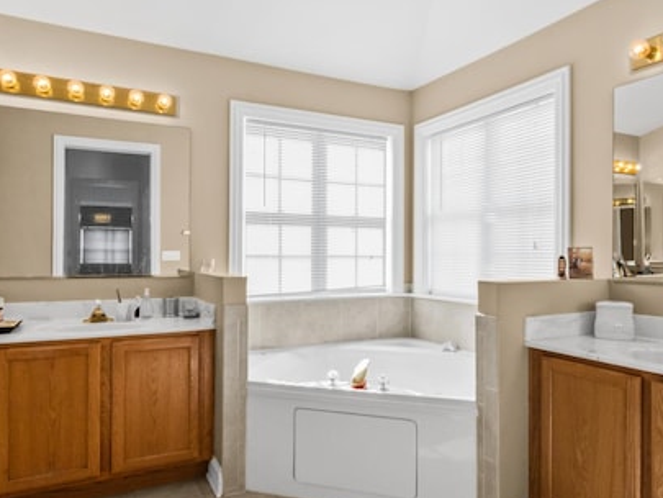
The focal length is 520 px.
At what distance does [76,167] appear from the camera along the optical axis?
121 inches

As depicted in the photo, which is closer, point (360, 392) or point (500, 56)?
point (360, 392)

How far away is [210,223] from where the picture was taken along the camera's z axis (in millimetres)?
3428

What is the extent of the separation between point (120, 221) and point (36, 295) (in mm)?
608

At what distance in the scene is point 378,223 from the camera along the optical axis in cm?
408

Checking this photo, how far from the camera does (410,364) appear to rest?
137 inches

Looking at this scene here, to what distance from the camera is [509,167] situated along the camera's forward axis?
130 inches

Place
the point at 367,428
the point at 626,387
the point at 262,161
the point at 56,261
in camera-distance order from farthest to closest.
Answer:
the point at 262,161, the point at 56,261, the point at 367,428, the point at 626,387

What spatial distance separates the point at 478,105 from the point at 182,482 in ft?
9.60

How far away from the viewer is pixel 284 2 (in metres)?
3.19

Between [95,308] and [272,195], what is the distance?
1358mm

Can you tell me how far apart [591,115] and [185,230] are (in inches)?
96.7

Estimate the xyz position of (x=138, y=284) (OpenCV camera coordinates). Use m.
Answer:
(-1.17, 0.22, 3.21)

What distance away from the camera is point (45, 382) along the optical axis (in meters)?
2.50

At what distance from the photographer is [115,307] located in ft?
10.2

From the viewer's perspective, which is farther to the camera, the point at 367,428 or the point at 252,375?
the point at 252,375

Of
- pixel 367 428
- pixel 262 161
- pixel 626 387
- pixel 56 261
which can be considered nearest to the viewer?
pixel 626 387

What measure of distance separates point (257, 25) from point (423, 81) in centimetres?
133

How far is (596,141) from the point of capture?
2685 mm

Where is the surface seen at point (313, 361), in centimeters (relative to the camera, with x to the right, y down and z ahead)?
(-12, 75, 346)

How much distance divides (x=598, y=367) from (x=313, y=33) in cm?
263

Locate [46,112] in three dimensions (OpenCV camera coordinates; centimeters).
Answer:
(-162, -78, 303)

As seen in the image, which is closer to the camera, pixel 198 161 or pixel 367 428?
pixel 367 428
